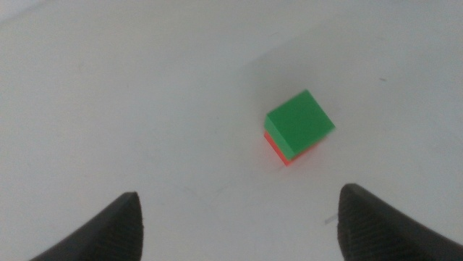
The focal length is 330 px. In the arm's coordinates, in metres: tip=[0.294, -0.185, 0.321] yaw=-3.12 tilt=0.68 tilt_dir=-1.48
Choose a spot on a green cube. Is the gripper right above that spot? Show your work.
Green cube: at (299, 124)
Where the gripper would land: (256, 224)
Error right in the picture ≈ 0.047 m
Error up in the picture ≈ 0.085 m
Picture right, in the arm's axes = (cos(yaw), sin(yaw)) = (cos(-3.12), sin(-3.12)) = (-1.000, -0.022)
Picture up, in the arm's axes = (-sin(yaw), cos(yaw)) = (0.022, -1.000)
Move = error right * picture right + error up * picture up = 0.047 * (-1.000, -0.022) + 0.085 * (0.022, -1.000) = (-0.045, -0.086) m
Goal = tip + move = (0.294, -0.185) + (-0.045, -0.086) = (0.249, -0.271) m
Length of the move = sqrt((-0.045)^2 + (-0.086)^2) = 0.097 m
Lined up (within 0.02 m)? 0.097 >= 0.02, so no
